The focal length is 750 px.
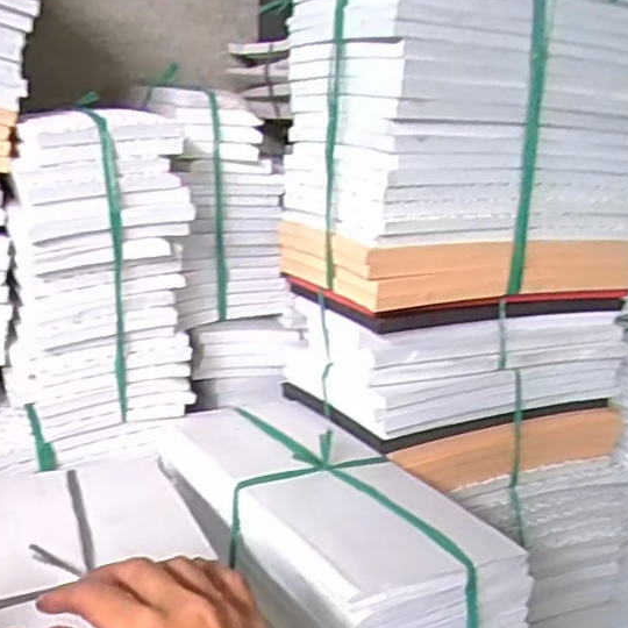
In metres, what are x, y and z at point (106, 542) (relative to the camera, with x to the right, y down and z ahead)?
(-0.125, 0.138, 0.443)

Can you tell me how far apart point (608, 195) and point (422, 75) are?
9.39 inches

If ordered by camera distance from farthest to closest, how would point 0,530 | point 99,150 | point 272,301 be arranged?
point 272,301 > point 99,150 > point 0,530

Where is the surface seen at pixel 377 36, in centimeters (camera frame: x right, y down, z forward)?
(4.5, -19.5, 53.6)

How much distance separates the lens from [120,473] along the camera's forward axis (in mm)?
534

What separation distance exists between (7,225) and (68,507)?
232 millimetres

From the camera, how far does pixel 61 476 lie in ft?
1.70

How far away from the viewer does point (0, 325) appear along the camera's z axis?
0.58 m

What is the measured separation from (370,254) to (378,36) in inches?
5.97

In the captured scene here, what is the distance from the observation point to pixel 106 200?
0.54 meters

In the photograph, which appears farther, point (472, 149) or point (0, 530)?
point (472, 149)

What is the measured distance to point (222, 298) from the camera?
68.2cm

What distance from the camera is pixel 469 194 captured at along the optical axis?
0.59 meters

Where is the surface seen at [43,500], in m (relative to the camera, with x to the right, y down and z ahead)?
(-0.177, 0.122, 0.482)

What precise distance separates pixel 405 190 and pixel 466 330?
0.441 ft

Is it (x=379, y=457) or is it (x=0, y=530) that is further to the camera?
(x=379, y=457)

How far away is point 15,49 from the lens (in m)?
0.57

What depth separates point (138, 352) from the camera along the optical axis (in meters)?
0.59

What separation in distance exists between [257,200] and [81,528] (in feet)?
1.13

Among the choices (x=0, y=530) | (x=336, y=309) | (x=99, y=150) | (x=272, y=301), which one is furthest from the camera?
(x=272, y=301)

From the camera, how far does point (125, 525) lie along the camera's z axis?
0.46 m

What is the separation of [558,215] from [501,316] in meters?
0.10

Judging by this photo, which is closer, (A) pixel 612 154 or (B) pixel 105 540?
(B) pixel 105 540
